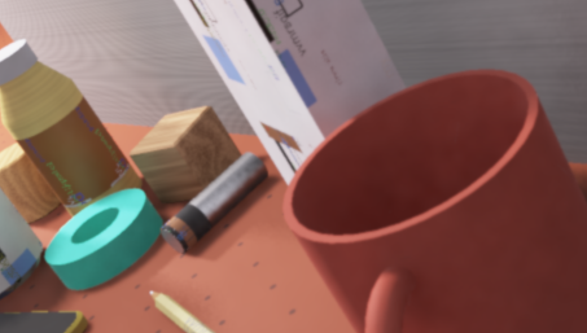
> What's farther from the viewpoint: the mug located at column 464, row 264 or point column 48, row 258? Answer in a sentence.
Point column 48, row 258 is further away.
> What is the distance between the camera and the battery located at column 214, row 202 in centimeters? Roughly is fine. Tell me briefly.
About 52 cm from the camera.
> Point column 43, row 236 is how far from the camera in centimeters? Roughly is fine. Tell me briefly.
Maybe 64 cm.
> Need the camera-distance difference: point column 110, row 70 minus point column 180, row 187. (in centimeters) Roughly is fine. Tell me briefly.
by 13 cm
